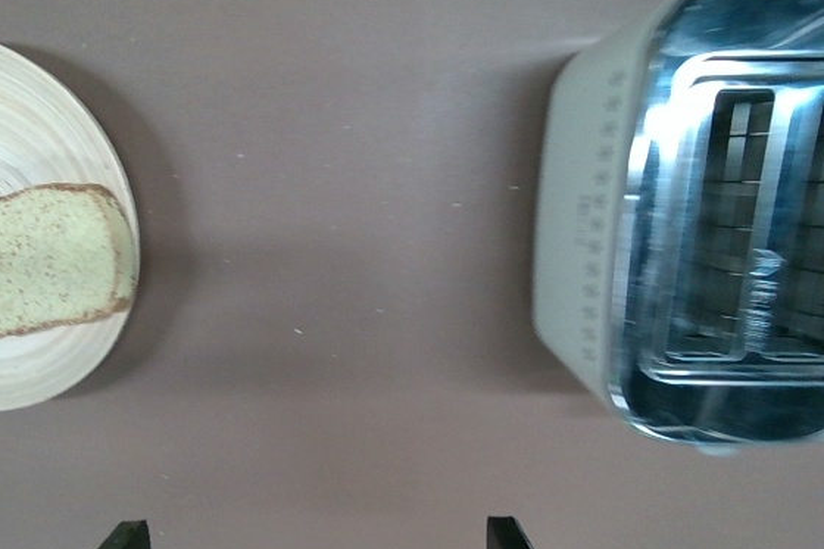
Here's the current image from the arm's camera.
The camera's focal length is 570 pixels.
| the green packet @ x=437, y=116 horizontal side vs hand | Not in the image |
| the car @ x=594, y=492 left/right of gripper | Car not found |
